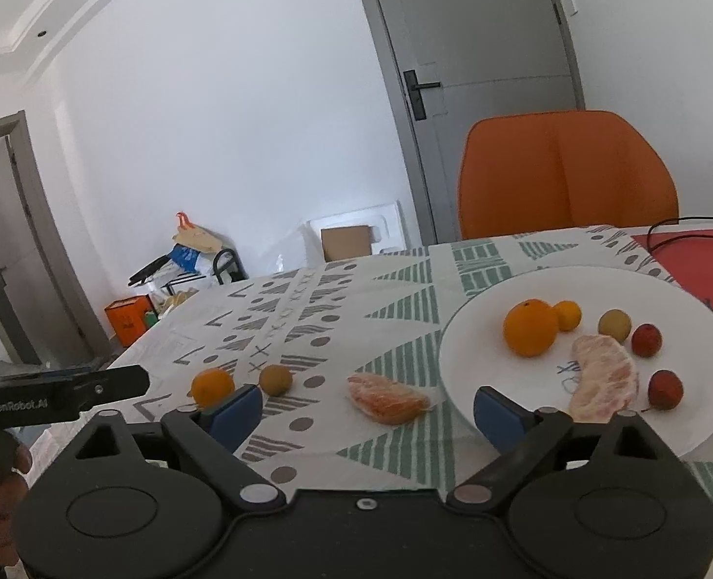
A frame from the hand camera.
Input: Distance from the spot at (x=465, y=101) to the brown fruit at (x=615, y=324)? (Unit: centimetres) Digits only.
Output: 148
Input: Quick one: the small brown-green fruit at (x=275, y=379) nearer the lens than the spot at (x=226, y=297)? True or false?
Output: True.
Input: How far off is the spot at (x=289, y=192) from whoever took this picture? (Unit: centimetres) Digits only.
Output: 176
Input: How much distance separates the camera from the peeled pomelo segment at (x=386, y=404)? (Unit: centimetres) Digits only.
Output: 23
